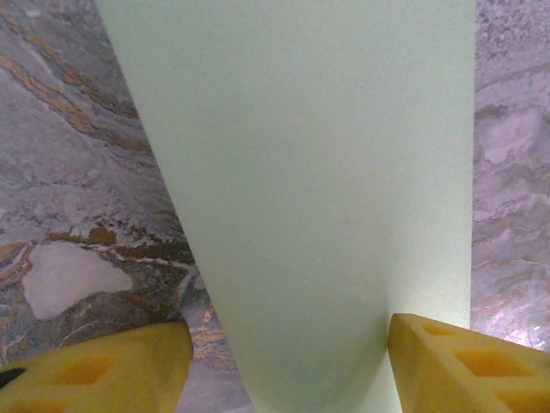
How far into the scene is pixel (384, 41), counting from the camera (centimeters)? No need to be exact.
About 8 cm.

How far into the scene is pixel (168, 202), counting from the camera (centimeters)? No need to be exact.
About 8 cm.

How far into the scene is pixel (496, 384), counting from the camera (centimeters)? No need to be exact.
About 6 cm.

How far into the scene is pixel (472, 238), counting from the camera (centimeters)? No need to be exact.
About 12 cm.

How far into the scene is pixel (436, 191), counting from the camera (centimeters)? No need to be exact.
About 10 cm.

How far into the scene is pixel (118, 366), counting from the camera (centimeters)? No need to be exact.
About 6 cm.

